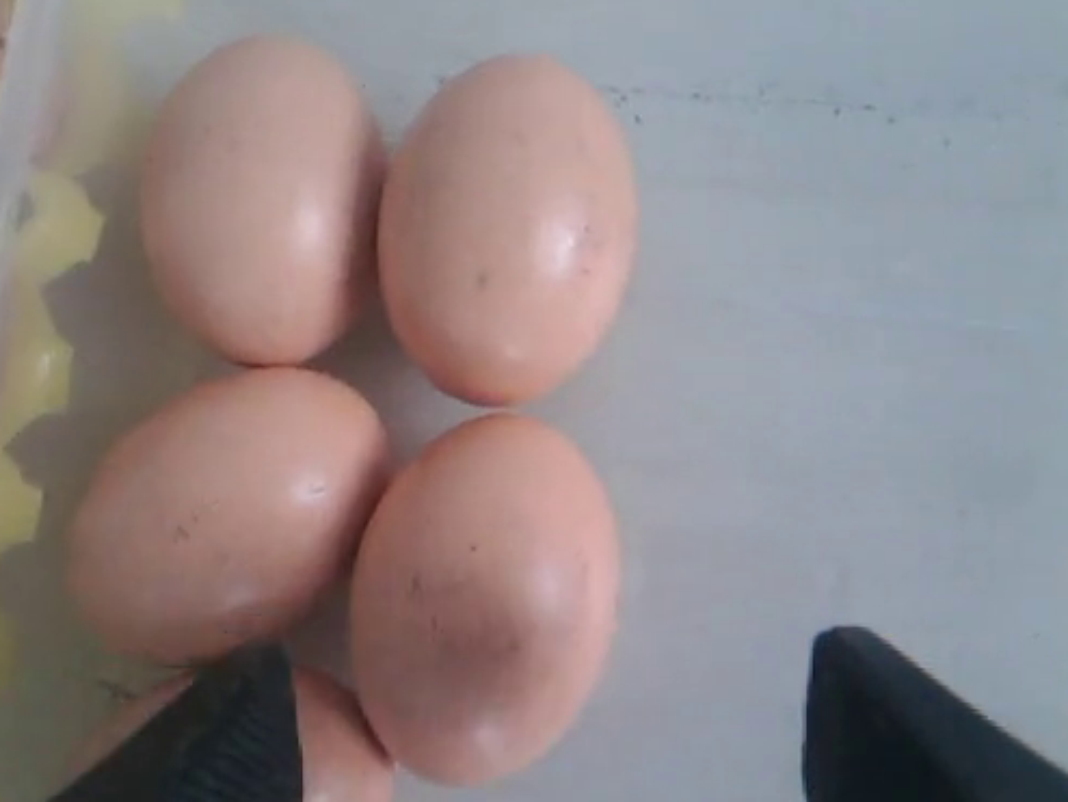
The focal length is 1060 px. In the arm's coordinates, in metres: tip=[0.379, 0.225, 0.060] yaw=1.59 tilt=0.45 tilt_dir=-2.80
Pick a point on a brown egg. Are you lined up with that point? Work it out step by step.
Brown egg: at (487, 563)
Going straight down, the gripper lands at: (578, 664)
Gap right in the image ≈ -0.013 m
Gap up in the image ≈ 0.015 m
Image right, in the arm's axes = (cos(yaw), sin(yaw)) = (cos(1.59), sin(1.59)) = (-0.019, 1.000)
Image up, in the arm's axes = (-sin(yaw), cos(yaw)) = (-1.000, -0.019)
Move = gap right * image right + gap up * image up = -0.013 * (-0.019, 1.000) + 0.015 * (-1.000, -0.019) = (-0.015, -0.013) m
Target = tip + move = (0.379, 0.225) + (-0.015, -0.013) = (0.364, 0.212) m
Distance to move = sqrt((-0.015)^2 + (-0.013)^2) = 0.01985 m
Lined up (within 0.02 m)? 0.01985 < 0.02, so yes
